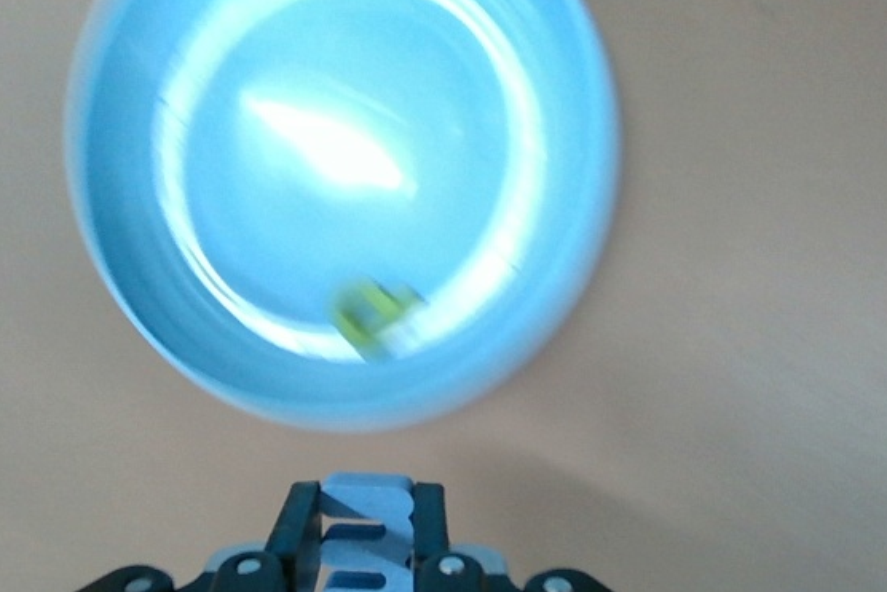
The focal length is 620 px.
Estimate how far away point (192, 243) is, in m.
0.252
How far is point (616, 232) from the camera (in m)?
0.229
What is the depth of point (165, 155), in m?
0.250
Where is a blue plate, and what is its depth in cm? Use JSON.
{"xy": [206, 109], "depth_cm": 24.7}
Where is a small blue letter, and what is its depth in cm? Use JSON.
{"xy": [364, 584], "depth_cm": 14.6}
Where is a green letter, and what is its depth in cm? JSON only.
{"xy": [382, 315], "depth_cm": 24.0}
